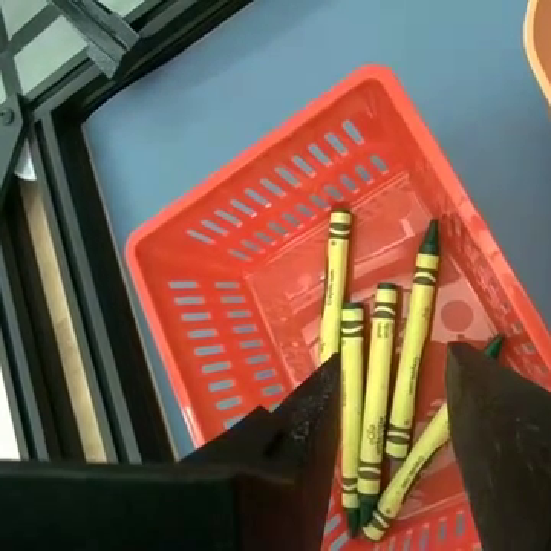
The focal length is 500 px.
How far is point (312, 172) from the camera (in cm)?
18.4
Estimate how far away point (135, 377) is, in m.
0.240
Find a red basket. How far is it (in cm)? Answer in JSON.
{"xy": [227, 253], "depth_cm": 20.8}
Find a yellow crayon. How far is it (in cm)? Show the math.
Pixel: (427, 259)
Opposite edges: (395, 458), (435, 221)
Span in pixels = sqrt((435 - 395)^2 + (458 - 221)^2) = 240 px
Actual span: about 9.2 cm
Distance = focal length * actual span / span in pixels = 500 * 9.2 / 240 = 19.2 cm
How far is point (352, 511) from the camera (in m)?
0.191
